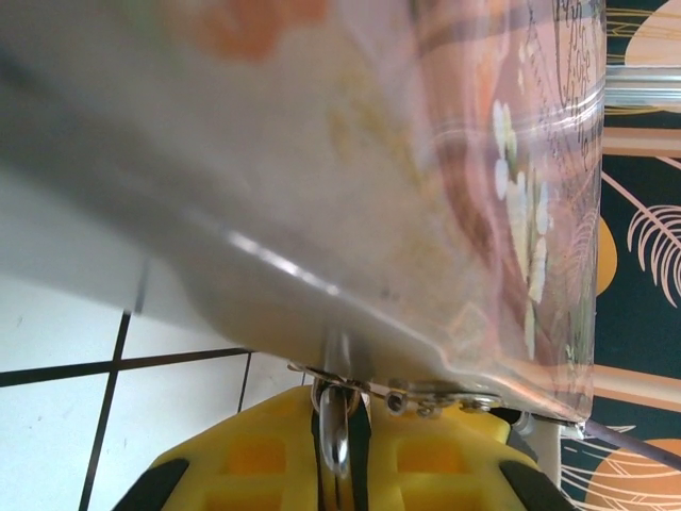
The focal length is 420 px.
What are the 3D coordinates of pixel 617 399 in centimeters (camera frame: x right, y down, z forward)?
(38.6, 19.6, 57.6)

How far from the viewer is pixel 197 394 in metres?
0.194

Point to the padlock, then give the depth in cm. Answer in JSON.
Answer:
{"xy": [335, 431], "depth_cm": 7.3}

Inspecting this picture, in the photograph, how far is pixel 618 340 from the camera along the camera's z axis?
0.586 meters

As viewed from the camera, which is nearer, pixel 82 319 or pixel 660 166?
pixel 82 319

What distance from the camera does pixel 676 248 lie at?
58.4 cm

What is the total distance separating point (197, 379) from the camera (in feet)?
0.630

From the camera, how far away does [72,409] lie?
12.9cm

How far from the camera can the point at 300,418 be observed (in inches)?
3.01

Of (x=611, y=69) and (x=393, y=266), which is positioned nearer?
(x=393, y=266)

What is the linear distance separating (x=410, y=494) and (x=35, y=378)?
112 millimetres

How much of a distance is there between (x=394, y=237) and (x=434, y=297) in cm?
1.3

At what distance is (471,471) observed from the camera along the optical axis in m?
0.061

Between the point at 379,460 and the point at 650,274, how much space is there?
68.1 centimetres

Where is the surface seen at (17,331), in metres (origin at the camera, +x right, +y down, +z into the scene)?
(-0.085, 0.019, 0.110)

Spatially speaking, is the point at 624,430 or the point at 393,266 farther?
the point at 624,430

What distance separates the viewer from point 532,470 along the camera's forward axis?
6.1cm

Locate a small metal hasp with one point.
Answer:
(426,399)

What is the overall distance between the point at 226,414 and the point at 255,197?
200mm
